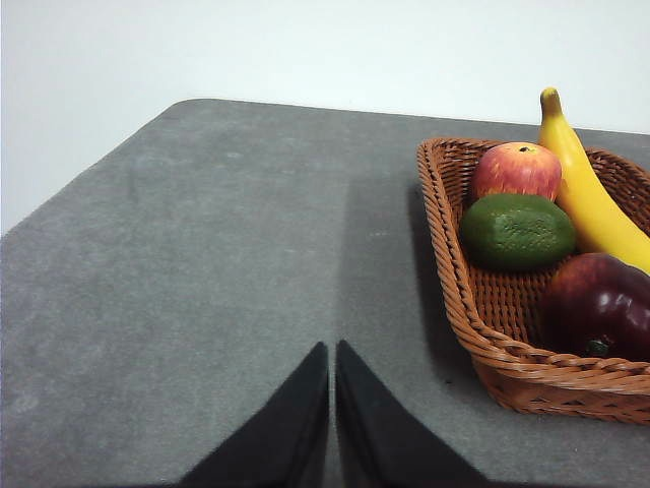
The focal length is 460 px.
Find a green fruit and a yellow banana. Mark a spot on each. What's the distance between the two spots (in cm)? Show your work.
Green fruit: pixel (511, 231), depth ≈ 32.0 cm
Yellow banana: pixel (603, 229), depth ≈ 34.3 cm
Gap across the image ≈ 7.7 cm
Depth gap = 34.3 − 32.0 = 2.3 cm
Distance = √(gap across the image² + depth gap²) = √(7.7² + 2.3²) = 8.0 cm
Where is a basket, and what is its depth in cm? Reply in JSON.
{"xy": [491, 305], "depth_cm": 31.5}
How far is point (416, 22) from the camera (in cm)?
63.7
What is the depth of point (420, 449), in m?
0.074
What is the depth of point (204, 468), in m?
0.071
